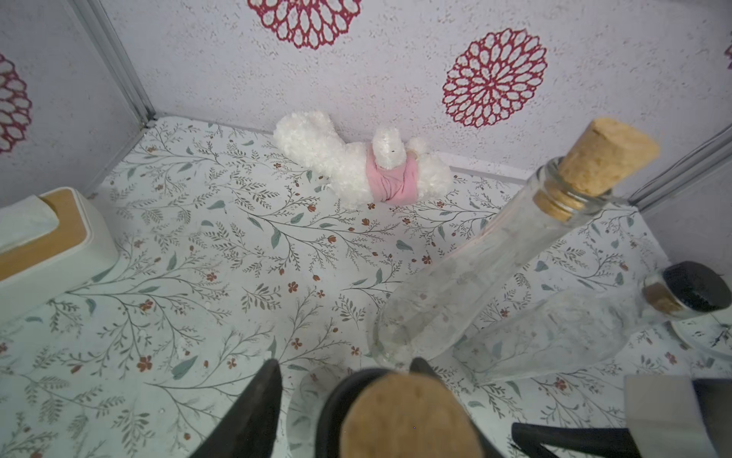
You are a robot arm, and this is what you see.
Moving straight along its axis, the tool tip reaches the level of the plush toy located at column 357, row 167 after 359 mm.
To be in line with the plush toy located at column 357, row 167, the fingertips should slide 14 mm to the right.
